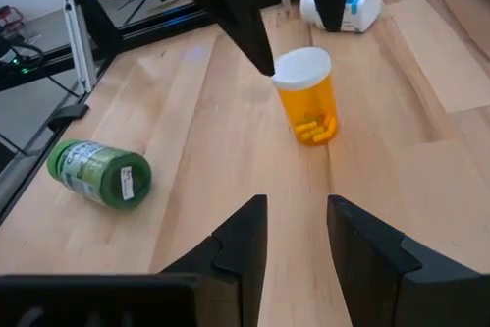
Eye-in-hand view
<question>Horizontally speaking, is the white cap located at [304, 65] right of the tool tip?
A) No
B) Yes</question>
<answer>B</answer>
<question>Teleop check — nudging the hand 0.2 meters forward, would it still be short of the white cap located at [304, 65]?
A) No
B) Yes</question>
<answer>A</answer>
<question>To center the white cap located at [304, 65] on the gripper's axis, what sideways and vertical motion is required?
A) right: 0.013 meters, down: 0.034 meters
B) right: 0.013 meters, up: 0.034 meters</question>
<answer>B</answer>
